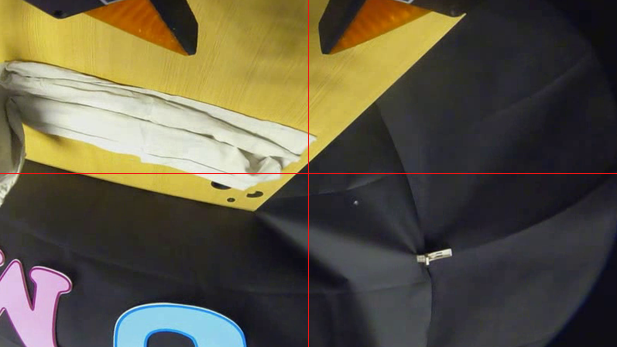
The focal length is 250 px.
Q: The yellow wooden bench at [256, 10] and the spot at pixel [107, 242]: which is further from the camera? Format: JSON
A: {"result": "spot at pixel [107, 242]"}
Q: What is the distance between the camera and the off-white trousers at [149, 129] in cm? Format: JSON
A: {"result_cm": 36.0}
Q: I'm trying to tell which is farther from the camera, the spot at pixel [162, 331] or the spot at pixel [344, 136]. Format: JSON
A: {"result": "spot at pixel [344, 136]"}
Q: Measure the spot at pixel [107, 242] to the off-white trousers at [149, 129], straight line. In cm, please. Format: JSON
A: {"result_cm": 33.5}
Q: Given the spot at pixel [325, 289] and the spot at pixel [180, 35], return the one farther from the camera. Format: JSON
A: {"result": "spot at pixel [325, 289]"}
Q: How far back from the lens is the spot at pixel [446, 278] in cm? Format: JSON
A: {"result_cm": 52.9}
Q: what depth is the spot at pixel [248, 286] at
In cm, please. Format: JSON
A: {"result_cm": 53.1}
